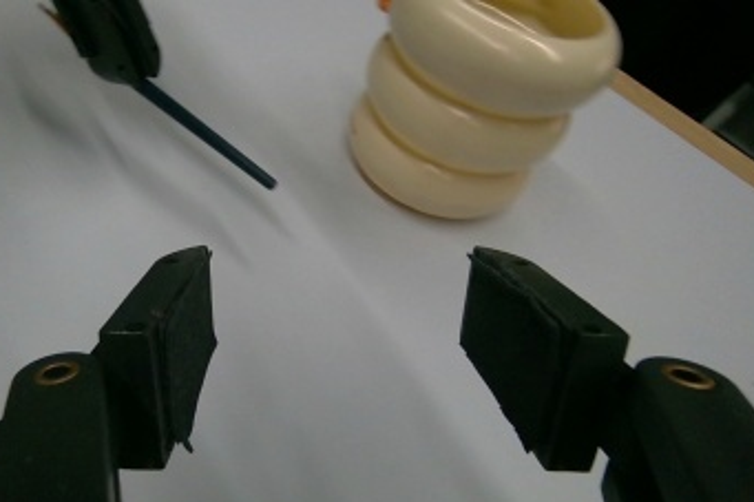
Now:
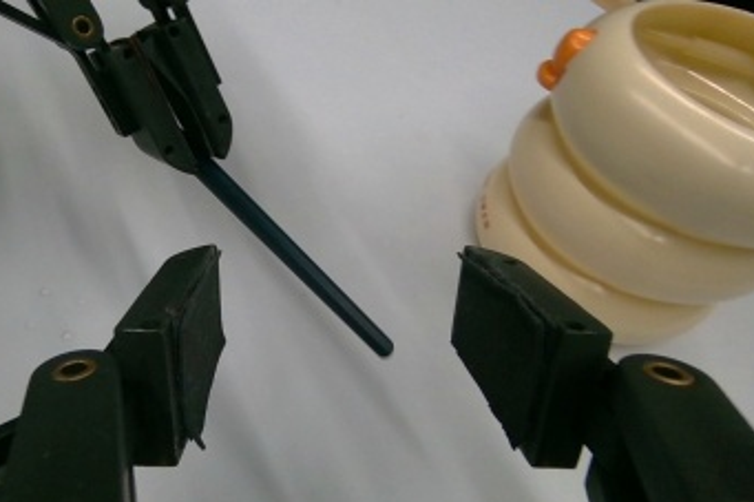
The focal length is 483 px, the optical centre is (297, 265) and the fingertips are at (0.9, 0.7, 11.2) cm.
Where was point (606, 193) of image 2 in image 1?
[436, 91]
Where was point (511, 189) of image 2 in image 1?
[371, 104]
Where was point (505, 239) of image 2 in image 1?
[369, 144]
